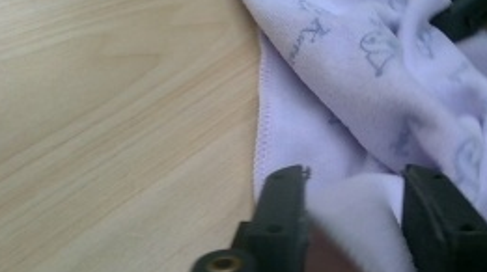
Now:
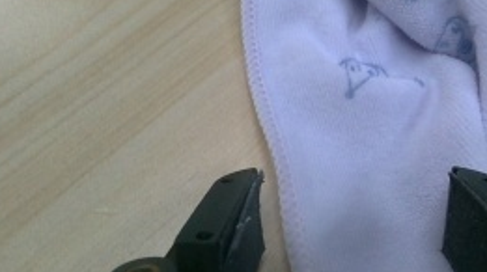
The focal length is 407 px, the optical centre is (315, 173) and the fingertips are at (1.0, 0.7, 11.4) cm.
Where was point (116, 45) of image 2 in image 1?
[151, 104]
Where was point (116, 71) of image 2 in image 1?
[150, 124]
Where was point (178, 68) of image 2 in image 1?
[199, 126]
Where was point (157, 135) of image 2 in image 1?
[179, 178]
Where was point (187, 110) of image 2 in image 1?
[204, 161]
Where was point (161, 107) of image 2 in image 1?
[184, 156]
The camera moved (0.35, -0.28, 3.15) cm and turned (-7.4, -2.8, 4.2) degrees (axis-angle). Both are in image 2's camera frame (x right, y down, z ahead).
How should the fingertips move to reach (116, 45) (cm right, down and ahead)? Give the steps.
Same point in image 1: (151, 104)
Lens distortion: small
Without the rotation = (151, 104) rotated by (7.4, 2.8, -4.2) degrees = (163, 62)
Disparity in x = 163 - 116 = 47 px
Pixels from centre = 163 - 315 = -152 px
Depth = (focal length × move right - pixels from centre × move ahead) / disparity = (407 × 0.35 - (-152) × 3.15) / 47 = (142.45 - (-478.8)) / 47 = 621.25 / 47 = 13.2 cm
Right of the camera = (x - centre x) × depth / focal length = (116 - 315) × 13.2 / 407 = -6.5 cm
Down from the camera = (y - centre y) × depth / focal length = (45 - 173) × 13.2 / 407 = -4.2 cm
From the fingertips = (right, down, depth) - fingertips = (-6.5, -4.2, 13.2) - (1.0, 0.7, 11.4) = (-7.5, -4.9, 1.8) cm
Between the fingers? no
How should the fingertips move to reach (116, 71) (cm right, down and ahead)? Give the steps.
Same point in image 1: (150, 124)
Lens distortion: small
Without the rotation = (150, 124) rotated by (7.4, 2.8, -4.2) degrees = (164, 83)
Disparity in x = 164 - 116 = 48 px
Pixels from centre = 164 - 315 = -151 px
Depth = (focal length × move right - pixels from centre × move ahead) / disparity = (407 × 0.35 - (-151) × 3.15) / 48 = (142.45 - (-475.65)) / 48 = 618.1 / 48 = 12.9 cm
Right of the camera = (x - centre x) × depth / focal length = (116 - 315) × 12.9 / 407 = -6.3 cm
Down from the camera = (y - centre y) × depth / focal length = (71 - 173) × 12.9 / 407 = -3.2 cm
From the fingertips = (right, down, depth) - fingertips = (-6.3, -3.2, 12.9) - (1.0, 0.7, 11.4) = (-7.3, -3.9, 1.5) cm
Between the fingers? no
